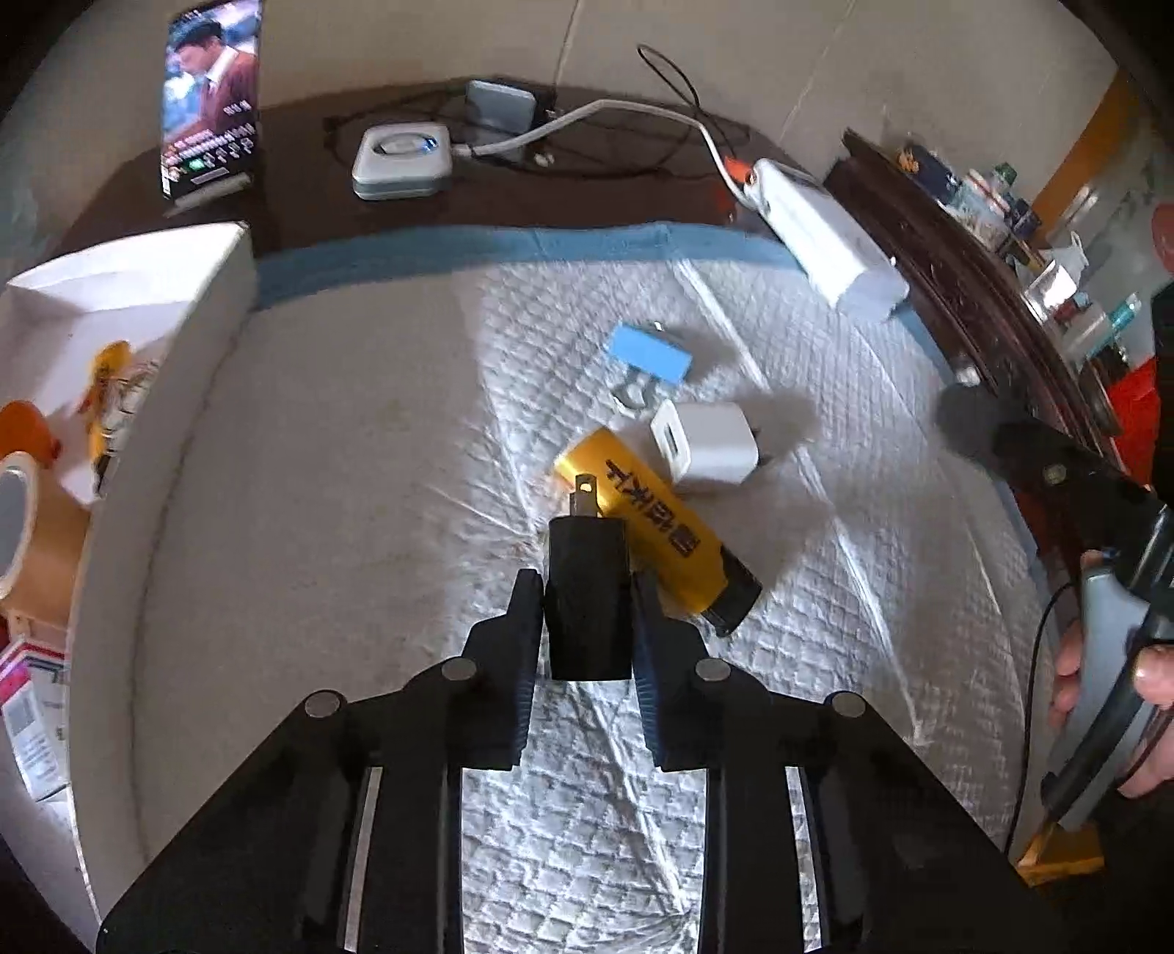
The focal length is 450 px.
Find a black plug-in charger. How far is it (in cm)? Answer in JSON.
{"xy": [588, 577], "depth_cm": 11.0}
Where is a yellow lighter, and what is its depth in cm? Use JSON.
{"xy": [670, 538], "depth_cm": 13.8}
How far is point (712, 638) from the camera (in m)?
0.14
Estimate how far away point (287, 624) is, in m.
0.11
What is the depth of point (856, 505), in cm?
18.1
